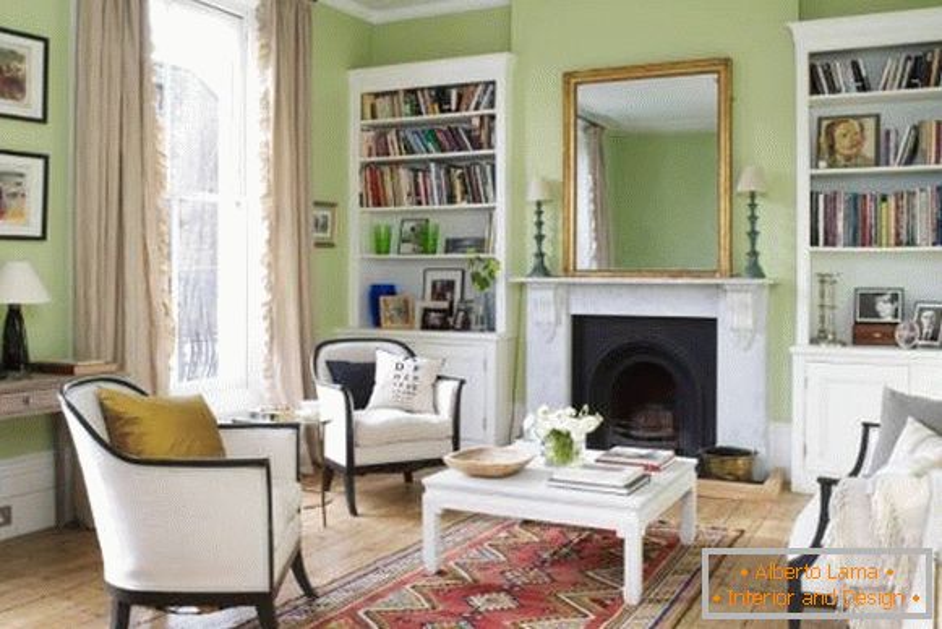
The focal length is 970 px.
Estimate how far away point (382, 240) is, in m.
6.750
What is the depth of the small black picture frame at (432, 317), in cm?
661.3
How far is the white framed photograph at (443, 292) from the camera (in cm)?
667.6
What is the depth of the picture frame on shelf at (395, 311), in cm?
667.6
